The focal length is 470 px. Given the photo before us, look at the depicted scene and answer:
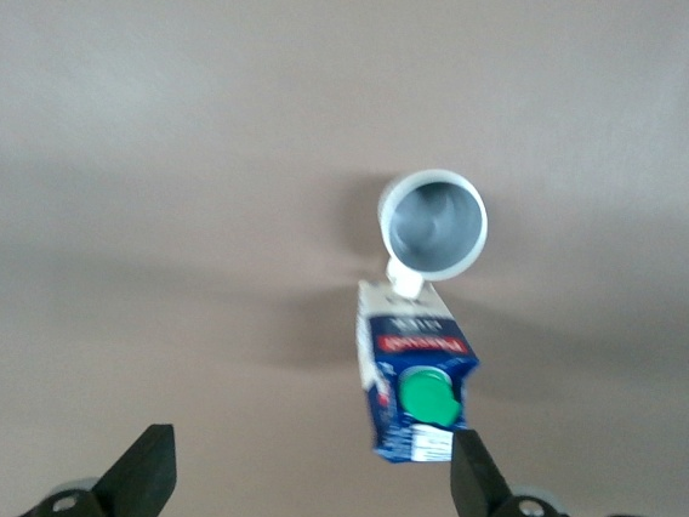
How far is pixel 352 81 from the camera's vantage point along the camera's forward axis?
438 mm

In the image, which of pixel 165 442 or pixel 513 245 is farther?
pixel 513 245

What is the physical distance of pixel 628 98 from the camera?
1.443ft

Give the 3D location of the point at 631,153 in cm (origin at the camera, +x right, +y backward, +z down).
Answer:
(27.3, -44.9, -10.0)

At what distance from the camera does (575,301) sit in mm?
478

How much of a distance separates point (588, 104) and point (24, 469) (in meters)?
0.71

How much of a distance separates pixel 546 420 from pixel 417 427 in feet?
0.92

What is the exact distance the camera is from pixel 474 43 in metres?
0.43

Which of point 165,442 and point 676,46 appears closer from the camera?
point 165,442

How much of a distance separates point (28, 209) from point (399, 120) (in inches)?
14.73

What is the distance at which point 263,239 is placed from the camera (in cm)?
46.8

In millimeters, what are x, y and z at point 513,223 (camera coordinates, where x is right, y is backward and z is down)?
(166, -463, -34)

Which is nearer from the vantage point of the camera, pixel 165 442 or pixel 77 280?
pixel 165 442

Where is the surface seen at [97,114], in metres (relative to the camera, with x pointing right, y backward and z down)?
(-0.233, -0.445, -0.135)

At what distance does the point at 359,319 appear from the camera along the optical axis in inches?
18.73

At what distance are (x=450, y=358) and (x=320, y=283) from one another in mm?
203

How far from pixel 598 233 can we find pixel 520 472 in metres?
0.28

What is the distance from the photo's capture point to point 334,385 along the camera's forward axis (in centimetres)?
49.9

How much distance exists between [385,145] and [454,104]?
2.88 inches

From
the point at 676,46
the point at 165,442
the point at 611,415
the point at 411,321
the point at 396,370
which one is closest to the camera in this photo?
the point at 165,442

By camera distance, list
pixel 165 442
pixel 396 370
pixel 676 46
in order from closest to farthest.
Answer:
pixel 165 442 < pixel 396 370 < pixel 676 46

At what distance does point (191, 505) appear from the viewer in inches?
20.94

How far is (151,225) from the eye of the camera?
1.529 feet
